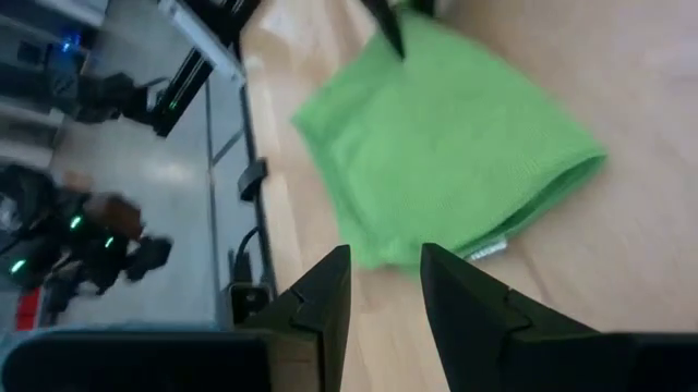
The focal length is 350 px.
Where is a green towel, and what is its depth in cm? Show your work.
Pixel: (449, 151)
Edges: (344, 240), (517, 72)
Span in the image = √((517 − 344)² + (240 − 72)²) = 241 px
Real span ≈ 17.7 cm
Depth = focal length × real span ÷ span in the image = 350 × 17.7 ÷ 241 = 25.7 cm
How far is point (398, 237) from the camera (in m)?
0.250
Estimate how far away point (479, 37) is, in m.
0.248
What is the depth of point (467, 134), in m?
0.227
